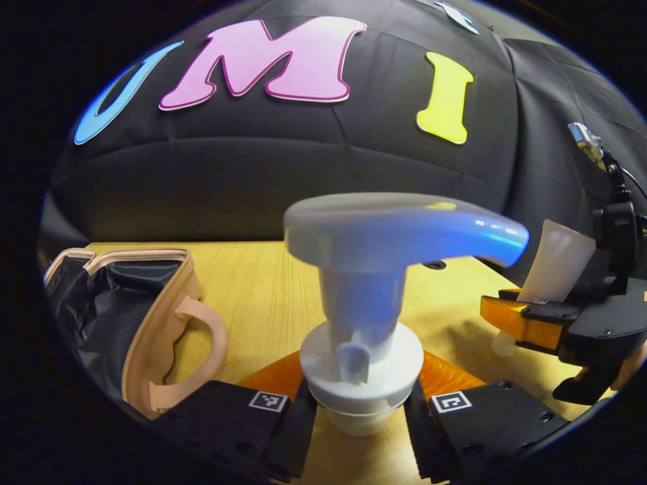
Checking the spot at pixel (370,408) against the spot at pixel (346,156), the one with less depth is the spot at pixel (370,408).
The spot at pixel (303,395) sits 75 mm from the camera.
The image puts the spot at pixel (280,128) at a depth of 330 mm.
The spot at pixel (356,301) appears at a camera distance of 56 mm.
